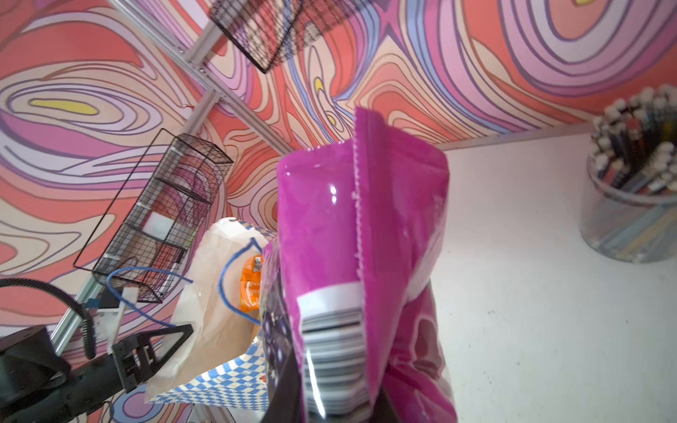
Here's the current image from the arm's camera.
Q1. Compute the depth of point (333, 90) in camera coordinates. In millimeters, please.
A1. 579 millimeters.

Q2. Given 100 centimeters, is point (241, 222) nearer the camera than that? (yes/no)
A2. Yes.

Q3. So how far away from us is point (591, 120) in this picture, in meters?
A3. 0.40 meters.

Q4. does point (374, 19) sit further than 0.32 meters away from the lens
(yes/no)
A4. Yes.

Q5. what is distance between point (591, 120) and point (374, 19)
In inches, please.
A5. 16 inches.

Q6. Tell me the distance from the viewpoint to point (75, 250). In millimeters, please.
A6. 536 millimeters.

